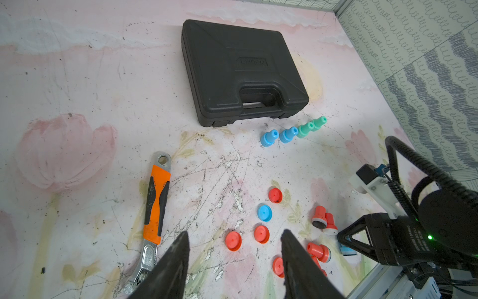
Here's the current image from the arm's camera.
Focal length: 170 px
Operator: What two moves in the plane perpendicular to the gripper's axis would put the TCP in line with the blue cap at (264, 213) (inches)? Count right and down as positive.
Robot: [+2.1, +5.9]
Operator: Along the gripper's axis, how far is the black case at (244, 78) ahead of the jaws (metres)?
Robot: 0.262
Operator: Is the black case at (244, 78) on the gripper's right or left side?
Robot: right
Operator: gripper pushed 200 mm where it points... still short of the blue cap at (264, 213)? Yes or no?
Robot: No.
